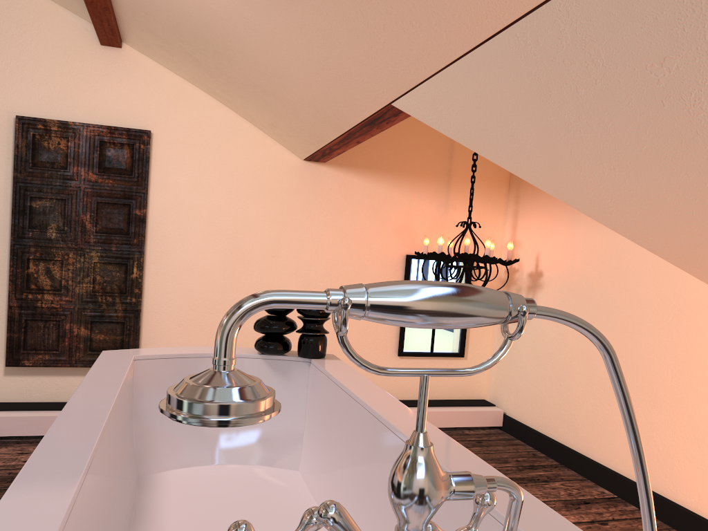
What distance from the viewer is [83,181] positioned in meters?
3.18

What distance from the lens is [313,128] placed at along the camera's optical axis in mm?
2890

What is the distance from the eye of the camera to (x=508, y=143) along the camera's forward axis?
5.40ft

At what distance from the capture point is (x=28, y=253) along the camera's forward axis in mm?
3140

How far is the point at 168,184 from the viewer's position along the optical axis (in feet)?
11.0

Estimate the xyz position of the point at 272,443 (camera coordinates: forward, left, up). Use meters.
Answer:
(2.12, 0.28, -0.53)

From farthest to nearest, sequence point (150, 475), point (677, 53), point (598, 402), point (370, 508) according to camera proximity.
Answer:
1. point (598, 402)
2. point (150, 475)
3. point (370, 508)
4. point (677, 53)

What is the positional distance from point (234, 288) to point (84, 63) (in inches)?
55.9

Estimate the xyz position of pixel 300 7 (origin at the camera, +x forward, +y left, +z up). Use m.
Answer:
(1.87, 0.16, 0.86)

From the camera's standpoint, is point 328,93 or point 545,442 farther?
point 545,442

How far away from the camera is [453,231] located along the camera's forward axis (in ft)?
12.6

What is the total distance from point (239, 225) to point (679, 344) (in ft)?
7.52

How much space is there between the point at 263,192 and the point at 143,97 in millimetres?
809

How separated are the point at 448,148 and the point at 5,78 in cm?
247

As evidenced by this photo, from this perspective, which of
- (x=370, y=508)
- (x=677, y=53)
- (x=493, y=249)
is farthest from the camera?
(x=493, y=249)

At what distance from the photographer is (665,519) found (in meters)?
2.55

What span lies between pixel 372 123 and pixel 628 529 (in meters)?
1.93

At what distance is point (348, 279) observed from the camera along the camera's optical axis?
368 centimetres

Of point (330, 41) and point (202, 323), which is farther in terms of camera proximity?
point (202, 323)

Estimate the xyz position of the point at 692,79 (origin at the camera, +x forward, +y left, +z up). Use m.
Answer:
(1.05, -0.58, 0.36)

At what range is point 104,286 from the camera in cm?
324

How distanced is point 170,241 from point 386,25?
2.09 metres

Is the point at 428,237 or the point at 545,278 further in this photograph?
the point at 428,237
